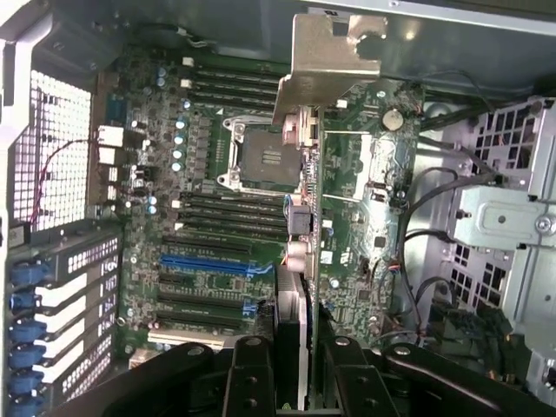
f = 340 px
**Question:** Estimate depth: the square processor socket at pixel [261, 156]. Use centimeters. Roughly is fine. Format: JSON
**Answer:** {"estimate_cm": 34}

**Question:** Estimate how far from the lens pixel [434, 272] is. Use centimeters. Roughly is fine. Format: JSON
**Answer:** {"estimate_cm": 37}

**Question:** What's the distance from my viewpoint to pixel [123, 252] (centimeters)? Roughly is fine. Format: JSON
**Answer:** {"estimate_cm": 35}

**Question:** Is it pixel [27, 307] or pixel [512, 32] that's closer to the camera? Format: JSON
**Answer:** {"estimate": "pixel [512, 32]"}

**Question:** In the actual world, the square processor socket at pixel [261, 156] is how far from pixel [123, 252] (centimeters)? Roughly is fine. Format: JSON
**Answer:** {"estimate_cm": 17}

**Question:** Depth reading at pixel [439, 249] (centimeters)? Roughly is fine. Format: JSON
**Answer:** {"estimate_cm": 37}

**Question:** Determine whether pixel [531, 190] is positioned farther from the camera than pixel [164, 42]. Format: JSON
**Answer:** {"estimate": false}

